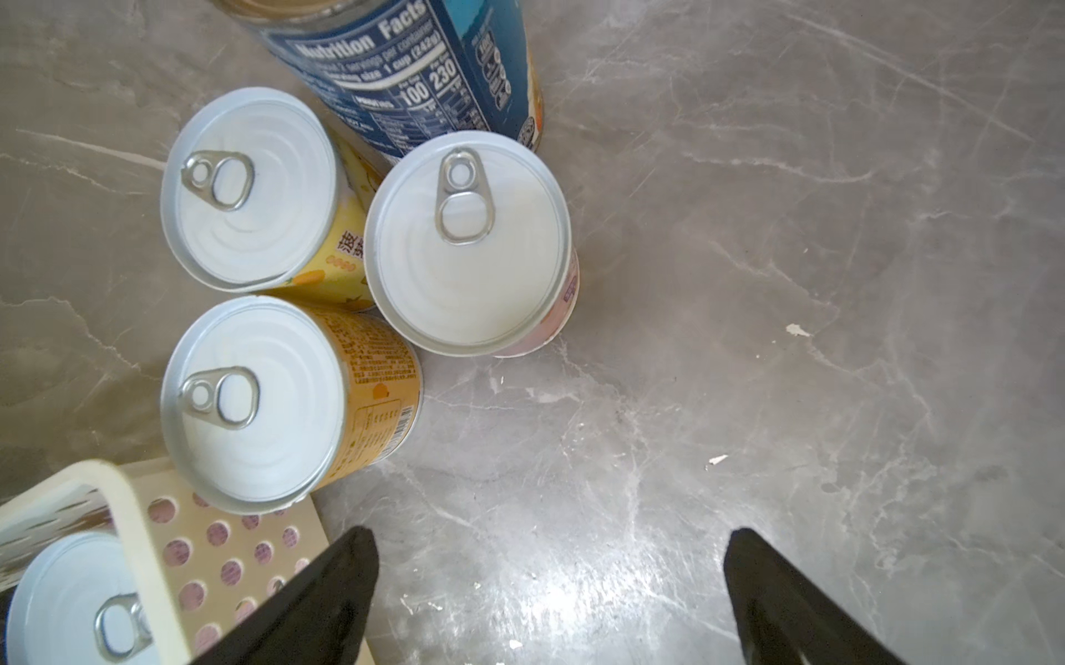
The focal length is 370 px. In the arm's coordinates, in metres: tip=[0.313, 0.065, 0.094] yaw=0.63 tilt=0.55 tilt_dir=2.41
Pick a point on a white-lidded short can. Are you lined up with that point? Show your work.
White-lidded short can: pixel (471, 257)
Spot straight below the gripper: (567, 458)
Error right in the picture ≈ -0.030 m
Error up in the picture ≈ 0.079 m
Picture right, in the arm's axes = (cos(yaw), sin(yaw)) = (cos(0.63), sin(0.63)) = (0.808, 0.589)
Picture up, in the arm's axes = (-sin(yaw), cos(yaw)) = (-0.589, 0.808)
Move = error right * picture right + error up * picture up = -0.030 * (0.808, 0.589) + 0.079 * (-0.589, 0.808) = (-0.071, 0.046) m
Goal = tip + move = (0.313, 0.065) + (-0.071, 0.046) = (0.242, 0.111) m
Distance to move = sqrt((-0.071)^2 + 0.046^2) = 0.085 m
Lined up (within 0.02 m)? 0.085 >= 0.02, so no
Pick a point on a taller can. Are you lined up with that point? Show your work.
Taller can: pixel (419, 70)
Spot straight below the gripper: (567, 458)
Error right in the picture ≈ -0.037 m
Error up in the picture ≈ 0.124 m
Picture right, in the arm's axes = (cos(yaw), sin(yaw)) = (cos(0.63), sin(0.63)) = (0.808, 0.589)
Picture up, in the arm's axes = (-sin(yaw), cos(yaw)) = (-0.589, 0.808)
Move = error right * picture right + error up * picture up = -0.037 * (0.808, 0.589) + 0.124 * (-0.589, 0.808) = (-0.103, 0.078) m
Goal = tip + move = (0.313, 0.065) + (-0.103, 0.078) = (0.210, 0.143) m
Distance to move = sqrt((-0.103)^2 + 0.078^2) = 0.129 m
Lined up (within 0.02 m)? 0.129 >= 0.02, so no
